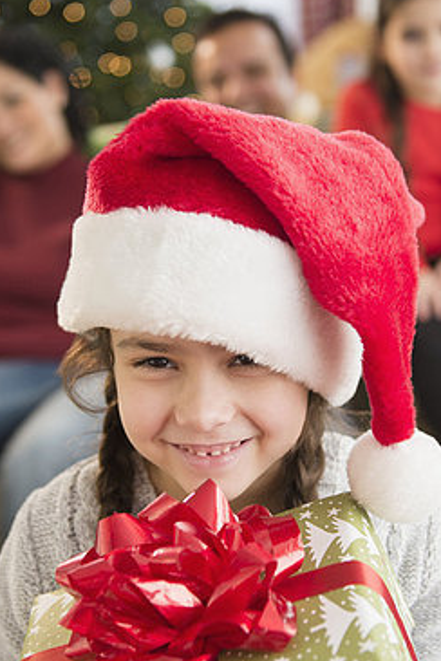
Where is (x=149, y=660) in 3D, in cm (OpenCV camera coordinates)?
(-4, 18, 53)

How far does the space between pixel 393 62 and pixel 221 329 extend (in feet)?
4.87

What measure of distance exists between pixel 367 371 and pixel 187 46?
8.84 ft

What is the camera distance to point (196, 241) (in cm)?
58

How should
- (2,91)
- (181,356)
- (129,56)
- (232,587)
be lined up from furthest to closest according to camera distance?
(129,56)
(2,91)
(181,356)
(232,587)

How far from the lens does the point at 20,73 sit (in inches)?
78.7

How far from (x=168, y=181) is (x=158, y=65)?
8.74 feet

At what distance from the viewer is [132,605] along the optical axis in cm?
55

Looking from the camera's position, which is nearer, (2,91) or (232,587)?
(232,587)

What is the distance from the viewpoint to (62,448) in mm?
1124

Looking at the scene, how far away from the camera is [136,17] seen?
9.97ft

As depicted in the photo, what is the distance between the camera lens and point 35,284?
182cm

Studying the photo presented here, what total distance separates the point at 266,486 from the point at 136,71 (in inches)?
97.8

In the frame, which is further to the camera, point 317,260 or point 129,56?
point 129,56

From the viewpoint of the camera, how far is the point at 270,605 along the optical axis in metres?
0.53

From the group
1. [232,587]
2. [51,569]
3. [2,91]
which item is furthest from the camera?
[2,91]

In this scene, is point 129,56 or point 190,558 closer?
point 190,558

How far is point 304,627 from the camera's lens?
1.79ft

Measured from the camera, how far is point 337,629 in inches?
21.1

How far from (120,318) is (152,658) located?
204 millimetres

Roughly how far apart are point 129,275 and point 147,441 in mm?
143

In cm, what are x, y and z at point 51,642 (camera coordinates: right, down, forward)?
(-10, 19, 60)

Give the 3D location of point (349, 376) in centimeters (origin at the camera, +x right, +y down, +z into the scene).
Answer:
(9, 3, 66)
